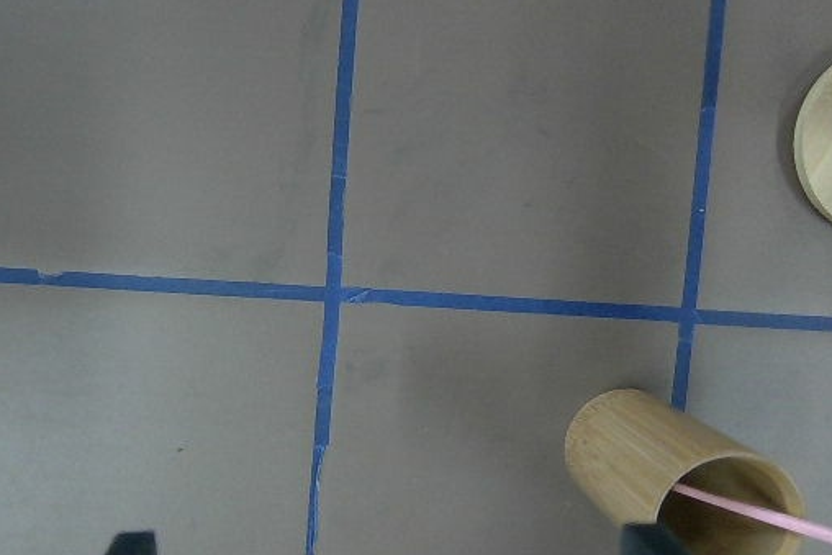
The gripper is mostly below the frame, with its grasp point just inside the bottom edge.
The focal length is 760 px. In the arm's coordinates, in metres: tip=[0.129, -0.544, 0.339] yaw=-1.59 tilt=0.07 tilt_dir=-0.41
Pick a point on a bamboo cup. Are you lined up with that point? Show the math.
Bamboo cup: at (631, 447)
Going straight down, the gripper lands at: (334, 342)
Offset right in the picture ≈ 0.166 m
Offset up in the picture ≈ -0.056 m
Picture right, in the arm's axes = (cos(yaw), sin(yaw)) = (cos(-1.59), sin(-1.59)) = (-0.019, -1.000)
Picture up, in the arm's axes = (-sin(yaw), cos(yaw)) = (1.000, -0.019)
Move = offset right × picture right + offset up × picture up = 0.166 × (-0.019, -1.000) + (-0.056) × (1.000, -0.019) = (-0.059, -0.165) m
New position = tip + move = (0.129, -0.544) + (-0.059, -0.165) = (0.070, -0.709) m
Length of the move = √((-0.059)² + (-0.165)²) = 0.175 m
Lined up (within 0.02 m)? 0.175 ≥ 0.02, so no
